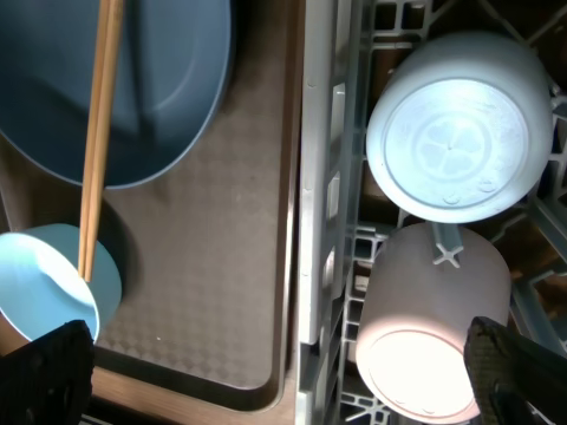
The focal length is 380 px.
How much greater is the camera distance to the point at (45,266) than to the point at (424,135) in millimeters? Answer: 228 millimetres.
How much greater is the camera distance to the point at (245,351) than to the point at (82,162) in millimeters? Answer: 65 millimetres.
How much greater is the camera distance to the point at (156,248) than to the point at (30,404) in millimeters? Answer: 239 millimetres.
